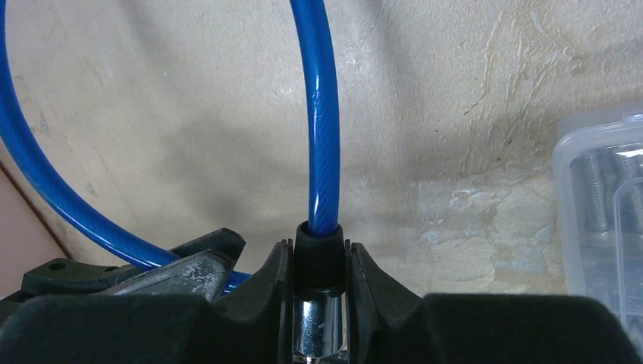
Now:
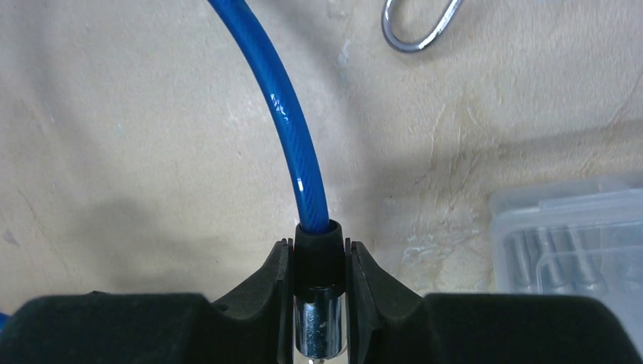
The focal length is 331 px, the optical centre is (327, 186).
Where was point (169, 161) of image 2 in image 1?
[211, 107]
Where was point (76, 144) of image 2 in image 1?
[132, 96]
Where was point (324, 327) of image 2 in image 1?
moved
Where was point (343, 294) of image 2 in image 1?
moved
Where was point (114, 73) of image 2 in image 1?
[157, 19]
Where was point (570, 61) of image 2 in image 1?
out of view
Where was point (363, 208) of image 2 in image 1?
[405, 145]
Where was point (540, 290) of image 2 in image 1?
[618, 226]
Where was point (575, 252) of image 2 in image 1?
out of view
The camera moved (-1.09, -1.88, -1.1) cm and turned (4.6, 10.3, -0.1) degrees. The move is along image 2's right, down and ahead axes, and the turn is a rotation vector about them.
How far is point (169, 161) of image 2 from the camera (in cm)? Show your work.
In image 1: (211, 107)
Lens distortion: small
With the camera's turn undone = (211, 107) rotated by (-4.6, -10.3, 0.1) degrees = (142, 129)
Shift in y = 129 - 161 = -32 px
Pixels from centre = 129 - 186 = -57 px
Depth = (focal length * move down - pixels from centre * move ahead) / shift = (331 * (-1.88) - (-57) * (-1.1)) / (-32) = (-622.28 - 62.7) / (-32) = -684.98 / (-32) = 21.4 cm
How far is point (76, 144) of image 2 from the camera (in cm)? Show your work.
In image 1: (132, 96)
Lens distortion: small
With the camera's turn undone = (132, 96) rotated by (-4.6, -10.3, 0.1) degrees = (47, 113)
Shift in y = 113 - 144 = -31 px
Pixels from centre = 113 - 186 = -73 px
Depth = (focal length * move down - pixels from centre * move ahead) / shift = (331 * (-1.88) - (-73) * (-1.1)) / (-31) = (-622.28 - 80.3) / (-31) = -702.58 / (-31) = 22.7 cm
